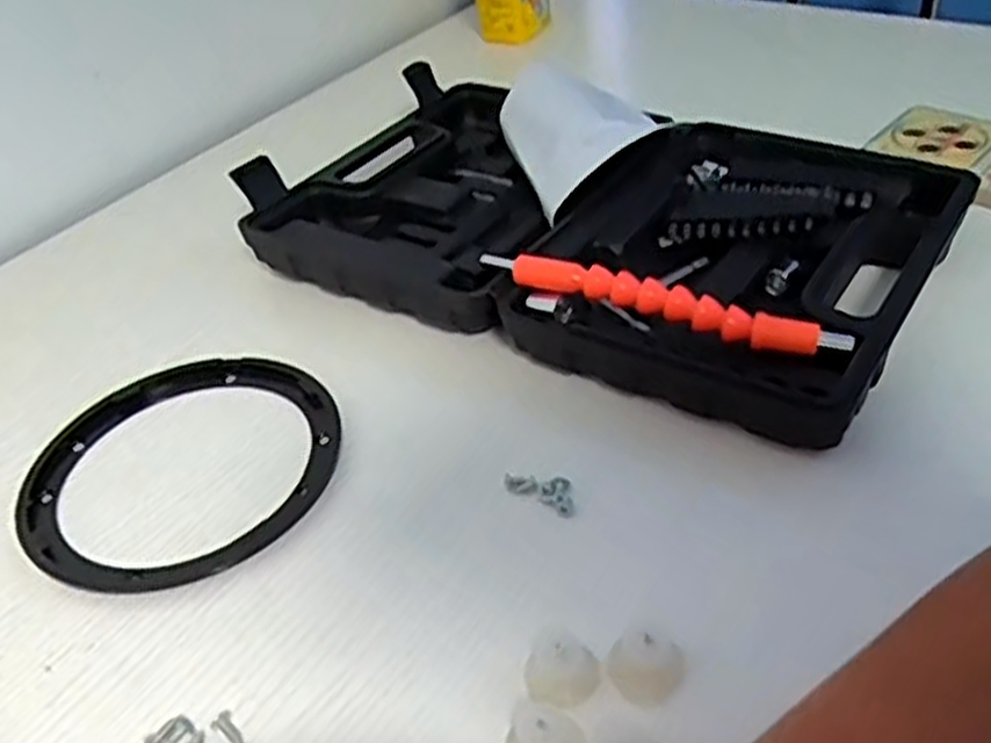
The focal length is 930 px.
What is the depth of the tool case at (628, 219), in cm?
49.2
